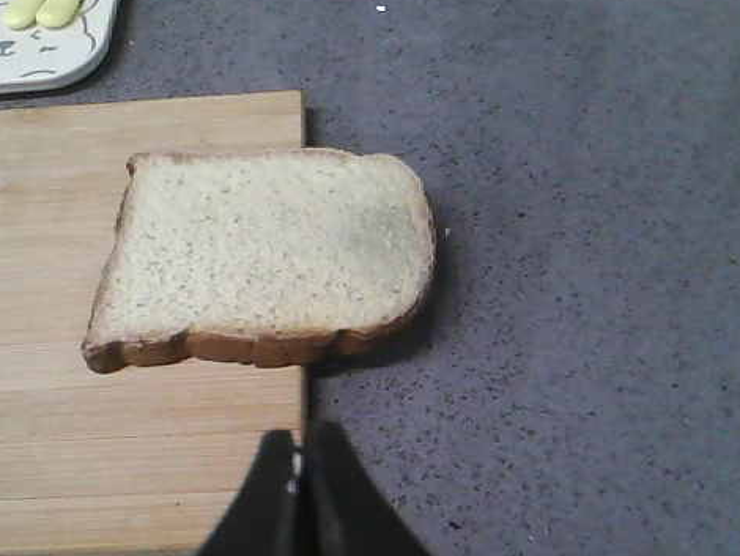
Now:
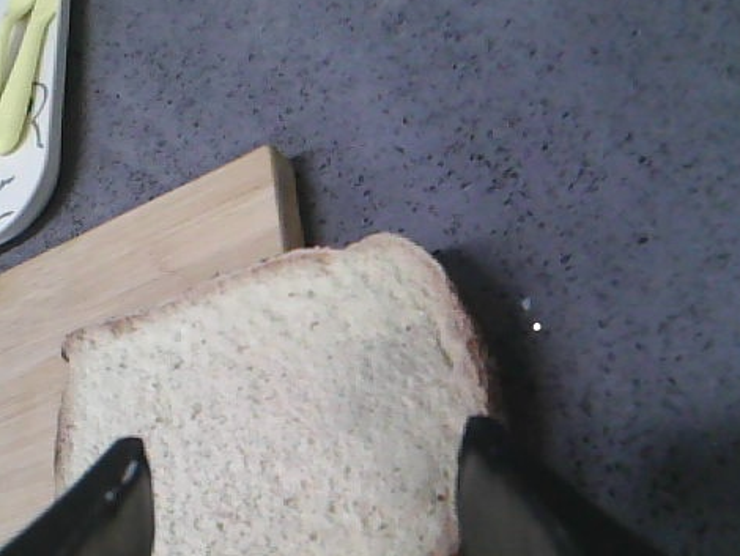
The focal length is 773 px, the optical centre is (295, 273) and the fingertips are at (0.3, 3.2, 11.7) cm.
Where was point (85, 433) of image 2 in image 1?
[144, 214]
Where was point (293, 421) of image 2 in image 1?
[308, 237]
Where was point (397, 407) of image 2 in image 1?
[379, 244]
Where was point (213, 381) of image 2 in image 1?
[253, 205]
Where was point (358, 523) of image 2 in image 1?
[344, 294]
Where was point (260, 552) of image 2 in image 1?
[276, 298]
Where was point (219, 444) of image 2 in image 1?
[253, 240]
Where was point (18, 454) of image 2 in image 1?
[57, 226]
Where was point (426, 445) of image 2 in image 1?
[393, 265]
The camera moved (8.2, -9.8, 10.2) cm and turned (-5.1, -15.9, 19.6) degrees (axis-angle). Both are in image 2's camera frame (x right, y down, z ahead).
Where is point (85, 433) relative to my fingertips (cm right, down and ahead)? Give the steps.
In image 1: (144, 214)
Lens distortion: small
Corrected for the turn = (144, 214) rotated by (5.1, 15.9, -19.6) degrees = (334, 164)
Shift in y = 164 - 433 = -269 px
Pixels from centre = 164 - 273 = -109 px
Depth = (focal length · move down - pixels from centre · move ahead) / shift = (773 · (-9.8) - (-109) · 10.2) / (-269) = (-7575.4 - (-1111.8)) / (-269) = -6463.6 / (-269) = 24.0 cm
Right of the camera = (x - centre x) · depth / focal length = (85 - 295) · 24.0 / 773 = -6.5 cm
Down from the camera = (y - centre y) · depth / focal length = (433 - 273) · 24.0 / 773 = 5.0 cm
Offset = (right, down, depth) - fingertips = (-6.5, 5.0, 24.0) - (0.3, 3.2, 11.7) = (-6.8, 1.8, 12.3) cm
Between the fingers? no
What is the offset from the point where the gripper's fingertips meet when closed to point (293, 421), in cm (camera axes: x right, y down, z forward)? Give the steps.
In image 1: (308, 237)
Lens distortion: small
Corrected for the turn = (308, 237) rotated by (5.1, 15.9, -19.6) degrees = (500, 125)
Shift in y = 125 - 421 = -296 px
Pixels from centre = 125 - 273 = -148 px
Depth = (focal length · move down - pixels from centre · move ahead) / shift = (773 · (-9.8) - (-148) · 10.2) / (-296) = (-7575.4 - (-1509.6)) / (-296) = -6065.8 / (-296) = 20.5 cm
Right of the camera = (x - centre x) · depth / focal length = (293 - 295) · 20.5 / 773 = -0.1 cm
Down from the camera = (y - centre y) · depth / focal length = (421 - 273) · 20.5 / 773 = 3.9 cm
Offset = (right, down, depth) - fingertips = (-0.1, 3.9, 20.5) - (0.3, 3.2, 11.7) = (-0.4, 0.7, 8.8) cm
Between the fingers? no
